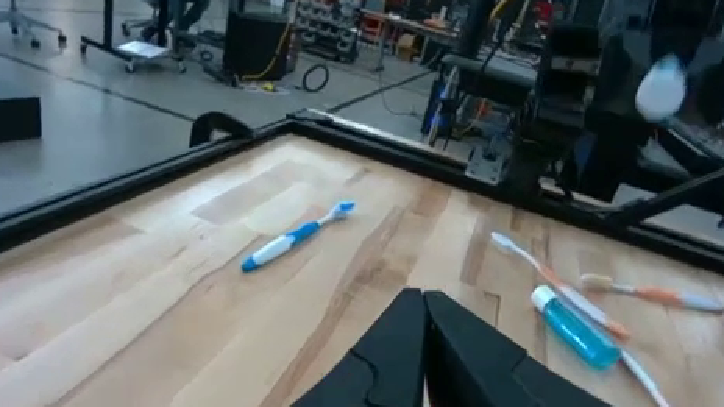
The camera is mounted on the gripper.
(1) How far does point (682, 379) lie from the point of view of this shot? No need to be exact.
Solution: Roughly 33 cm.
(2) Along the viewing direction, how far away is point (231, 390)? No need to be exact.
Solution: Roughly 26 cm.
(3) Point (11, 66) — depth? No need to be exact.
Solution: Roughly 257 cm.
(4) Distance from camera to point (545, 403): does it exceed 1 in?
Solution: Yes.
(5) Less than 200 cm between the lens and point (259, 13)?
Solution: No.
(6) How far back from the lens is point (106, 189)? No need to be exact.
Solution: Roughly 37 cm.
